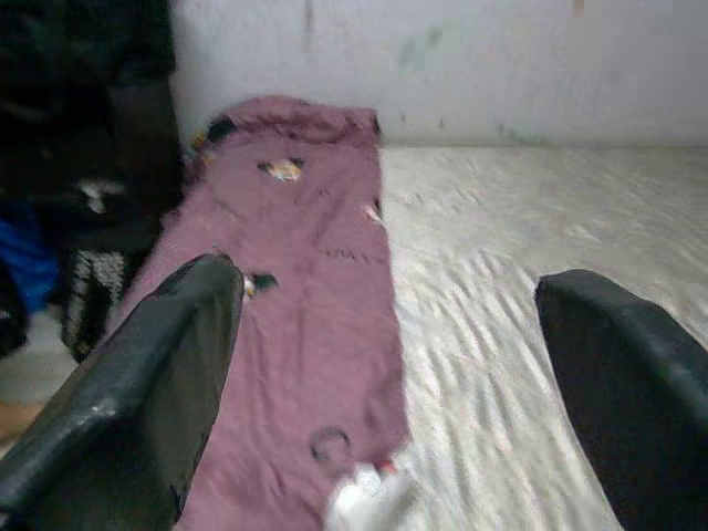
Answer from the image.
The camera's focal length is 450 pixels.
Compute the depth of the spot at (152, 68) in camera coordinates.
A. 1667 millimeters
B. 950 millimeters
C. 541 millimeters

B. 950 millimeters

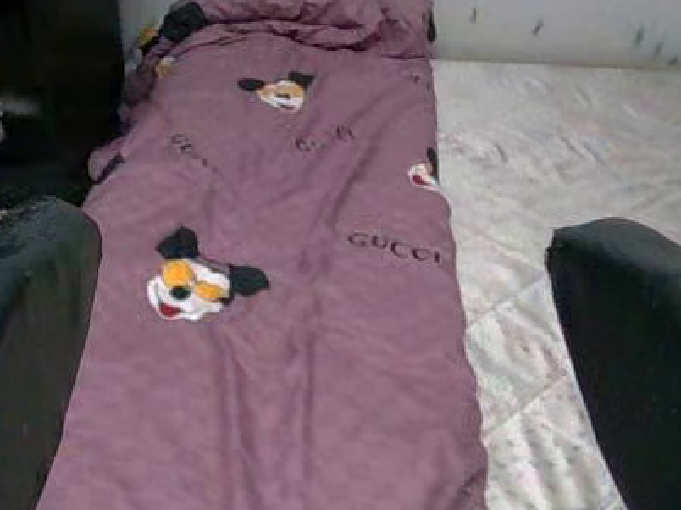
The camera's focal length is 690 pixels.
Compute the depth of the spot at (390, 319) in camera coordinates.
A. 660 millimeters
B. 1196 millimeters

A. 660 millimeters

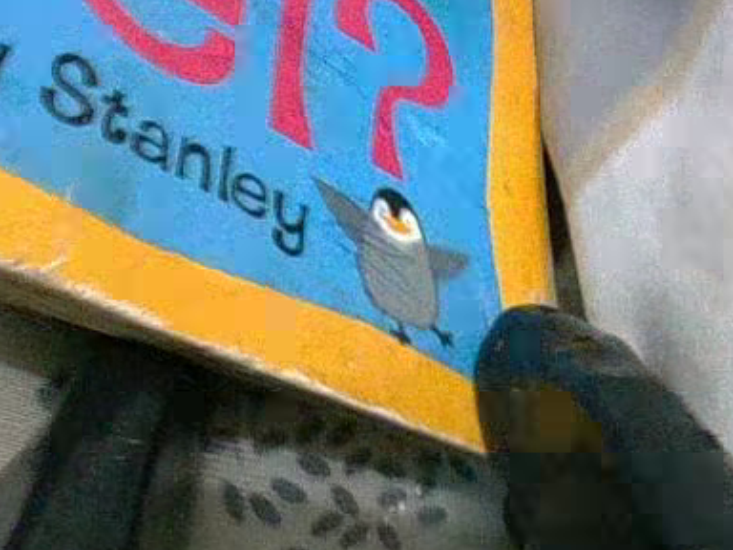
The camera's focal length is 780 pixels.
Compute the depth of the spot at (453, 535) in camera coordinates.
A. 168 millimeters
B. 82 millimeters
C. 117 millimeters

C. 117 millimeters

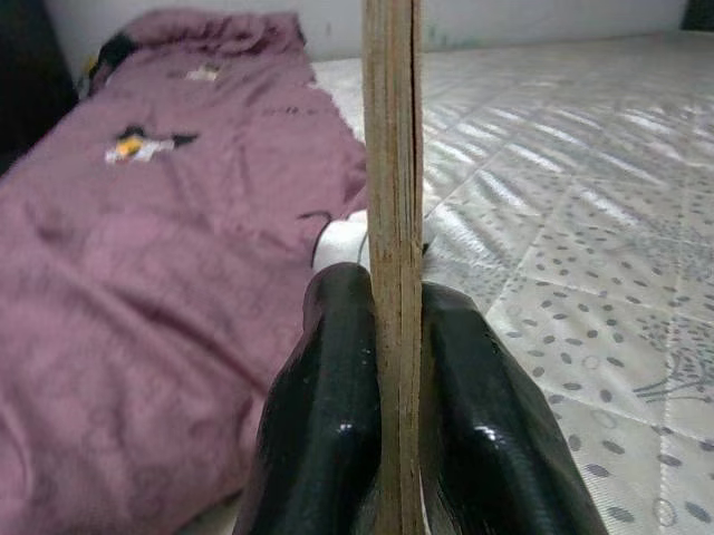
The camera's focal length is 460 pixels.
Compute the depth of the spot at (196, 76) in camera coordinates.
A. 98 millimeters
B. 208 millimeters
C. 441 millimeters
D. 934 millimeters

D. 934 millimeters

